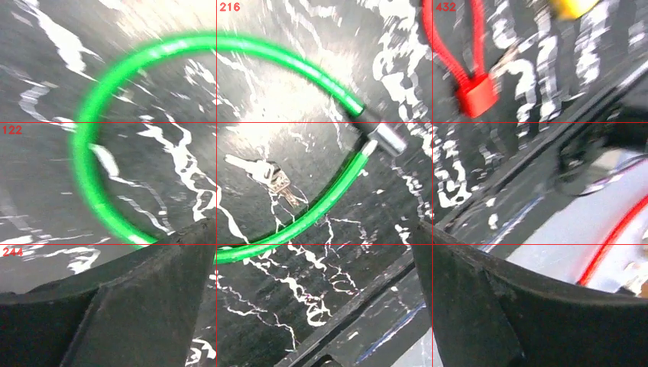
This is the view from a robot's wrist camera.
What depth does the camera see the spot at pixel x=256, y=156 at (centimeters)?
roughly 27.8 centimeters
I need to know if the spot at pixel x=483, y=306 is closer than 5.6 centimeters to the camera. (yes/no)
no
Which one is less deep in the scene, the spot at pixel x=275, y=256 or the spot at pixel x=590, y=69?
the spot at pixel x=275, y=256
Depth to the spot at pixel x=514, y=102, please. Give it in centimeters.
roughly 38.1 centimeters
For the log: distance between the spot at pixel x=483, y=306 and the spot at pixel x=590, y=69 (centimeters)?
roughly 48.6 centimeters
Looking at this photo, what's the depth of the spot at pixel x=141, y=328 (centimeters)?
roughly 8.7 centimeters
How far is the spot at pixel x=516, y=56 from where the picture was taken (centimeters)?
roughly 35.9 centimeters
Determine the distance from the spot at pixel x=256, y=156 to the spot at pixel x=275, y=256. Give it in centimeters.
roughly 10.3 centimeters
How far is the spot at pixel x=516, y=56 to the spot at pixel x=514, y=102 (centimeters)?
roughly 5.0 centimeters
